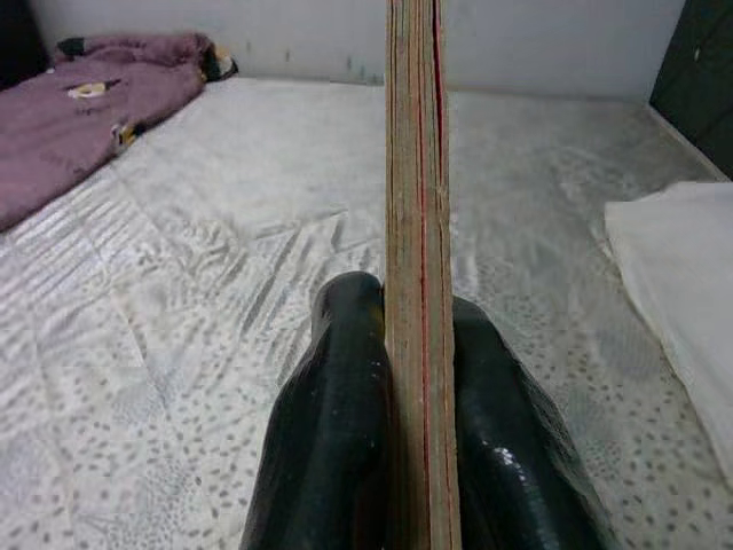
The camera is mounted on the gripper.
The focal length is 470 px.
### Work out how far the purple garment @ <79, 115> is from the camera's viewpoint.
about 1.044 metres

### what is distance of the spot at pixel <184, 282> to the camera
about 0.621 metres

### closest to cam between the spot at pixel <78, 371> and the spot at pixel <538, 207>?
the spot at pixel <78, 371>

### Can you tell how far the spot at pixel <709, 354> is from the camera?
about 0.451 metres

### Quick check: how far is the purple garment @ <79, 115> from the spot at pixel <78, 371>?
about 0.791 metres

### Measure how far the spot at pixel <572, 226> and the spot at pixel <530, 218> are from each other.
about 0.066 metres

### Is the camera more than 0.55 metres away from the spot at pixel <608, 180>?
yes

